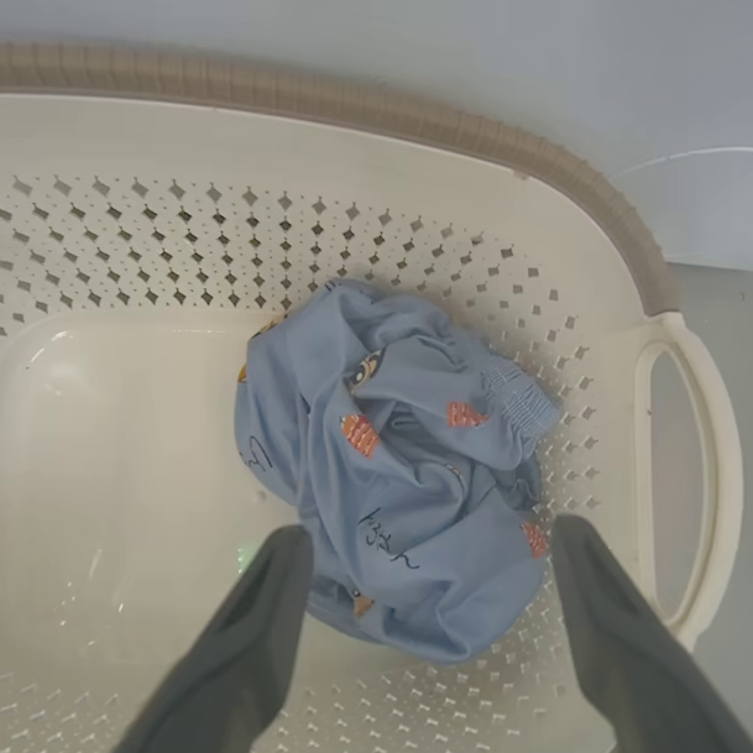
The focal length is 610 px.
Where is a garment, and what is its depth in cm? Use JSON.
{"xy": [392, 419], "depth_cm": 24.6}
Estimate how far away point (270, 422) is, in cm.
27.0
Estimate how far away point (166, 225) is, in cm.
22.9
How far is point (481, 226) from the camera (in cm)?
23.1
